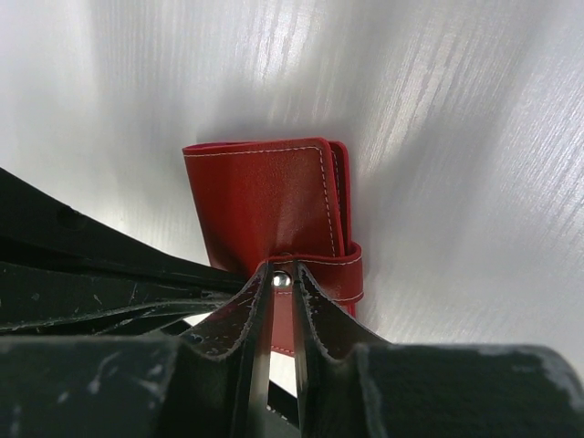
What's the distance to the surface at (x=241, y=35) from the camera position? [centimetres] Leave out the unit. 14.3
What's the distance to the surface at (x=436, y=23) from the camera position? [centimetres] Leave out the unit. 10.9
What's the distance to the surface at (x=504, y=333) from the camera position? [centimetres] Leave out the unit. 13.2
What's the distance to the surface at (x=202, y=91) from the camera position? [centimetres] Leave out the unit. 16.3
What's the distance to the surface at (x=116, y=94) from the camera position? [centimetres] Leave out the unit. 19.3
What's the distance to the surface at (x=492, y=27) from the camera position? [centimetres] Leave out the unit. 10.2
